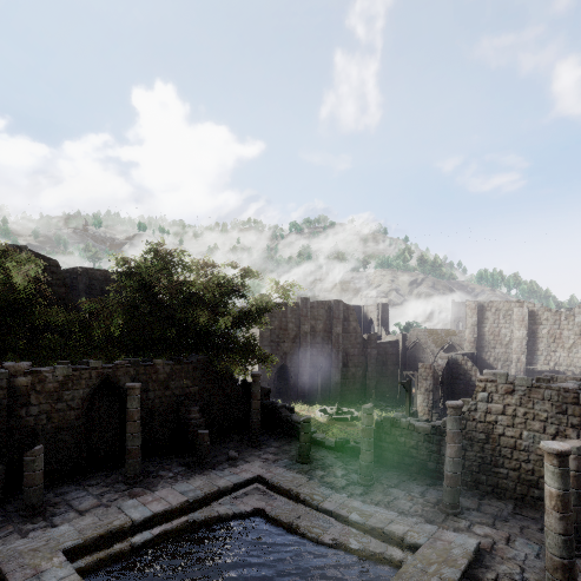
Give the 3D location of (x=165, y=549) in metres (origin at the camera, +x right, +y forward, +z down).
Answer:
(-3.77, 10.67, 7.85)

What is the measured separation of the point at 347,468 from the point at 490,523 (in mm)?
6320

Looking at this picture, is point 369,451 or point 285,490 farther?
point 369,451

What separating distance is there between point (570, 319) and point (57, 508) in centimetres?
4618

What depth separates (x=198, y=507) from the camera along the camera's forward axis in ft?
42.3

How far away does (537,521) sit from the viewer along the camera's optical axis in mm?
12589

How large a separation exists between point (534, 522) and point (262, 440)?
13.1m

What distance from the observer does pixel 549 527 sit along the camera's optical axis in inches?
333

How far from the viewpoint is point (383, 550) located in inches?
437

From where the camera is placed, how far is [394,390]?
48.4 meters

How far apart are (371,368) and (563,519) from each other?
39245 mm

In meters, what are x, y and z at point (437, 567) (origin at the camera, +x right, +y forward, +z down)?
(3.87, 9.38, 7.32)

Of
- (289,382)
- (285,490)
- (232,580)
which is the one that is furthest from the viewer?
(289,382)

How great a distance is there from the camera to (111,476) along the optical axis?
15119mm

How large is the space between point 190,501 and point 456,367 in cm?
3093

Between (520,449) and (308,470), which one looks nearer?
(520,449)

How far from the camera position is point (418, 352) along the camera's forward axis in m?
48.2

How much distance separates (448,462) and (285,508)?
623 centimetres

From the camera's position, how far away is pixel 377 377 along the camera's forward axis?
4767 centimetres

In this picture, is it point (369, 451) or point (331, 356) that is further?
point (331, 356)

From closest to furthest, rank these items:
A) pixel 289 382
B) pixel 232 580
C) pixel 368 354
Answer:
pixel 232 580, pixel 289 382, pixel 368 354

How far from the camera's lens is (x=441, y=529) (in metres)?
11.5

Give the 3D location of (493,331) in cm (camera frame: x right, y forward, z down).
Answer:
(2343, 4374, 506)
